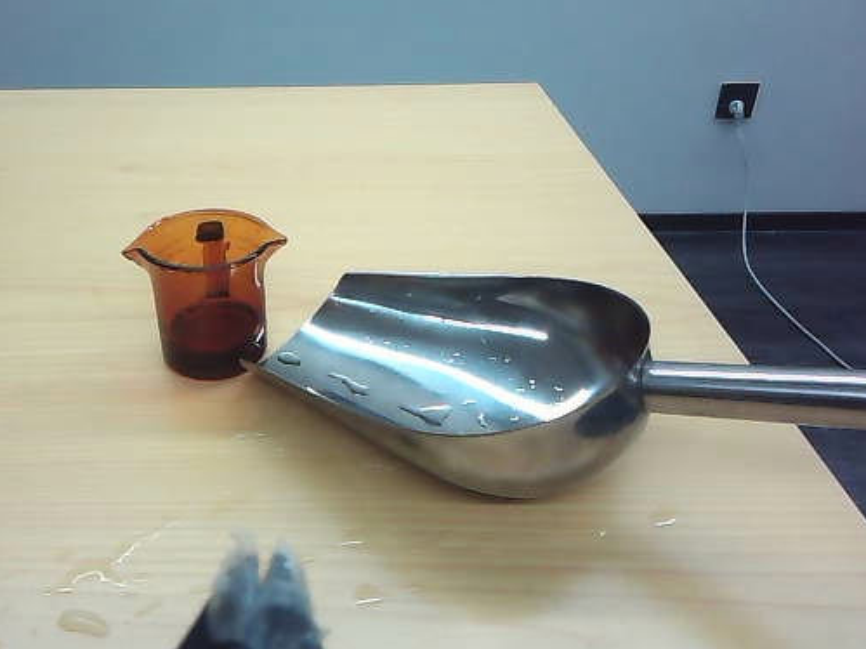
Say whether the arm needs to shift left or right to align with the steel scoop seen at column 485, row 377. Right, I think.
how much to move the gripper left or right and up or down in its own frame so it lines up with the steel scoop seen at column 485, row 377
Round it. Move 3in to the right and 5in down.
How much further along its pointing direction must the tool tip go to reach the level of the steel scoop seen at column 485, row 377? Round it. The steel scoop seen at column 485, row 377 is 8in ahead.
